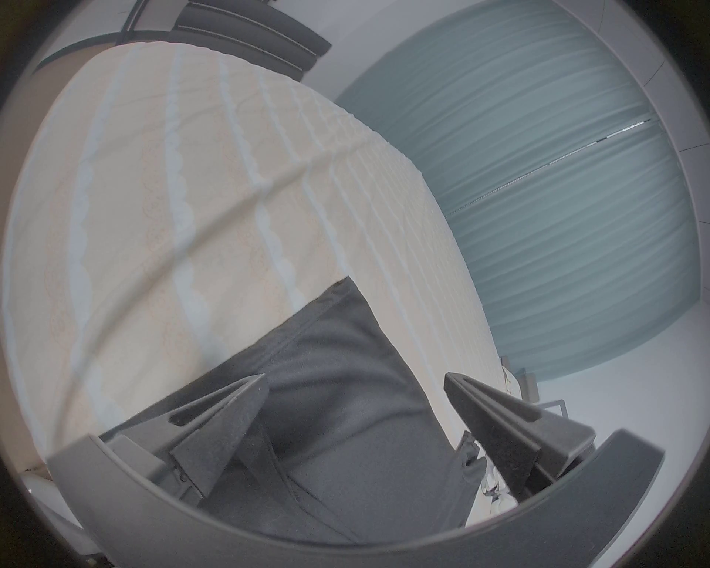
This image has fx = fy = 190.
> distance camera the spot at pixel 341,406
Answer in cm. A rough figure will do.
around 15 cm
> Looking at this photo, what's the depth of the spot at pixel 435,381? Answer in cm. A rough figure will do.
around 29 cm
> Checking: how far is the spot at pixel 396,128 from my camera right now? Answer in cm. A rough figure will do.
around 135 cm
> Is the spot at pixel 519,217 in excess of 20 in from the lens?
yes
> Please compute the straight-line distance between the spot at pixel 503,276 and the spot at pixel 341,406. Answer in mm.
around 1617 mm
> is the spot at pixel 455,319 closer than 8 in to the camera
no
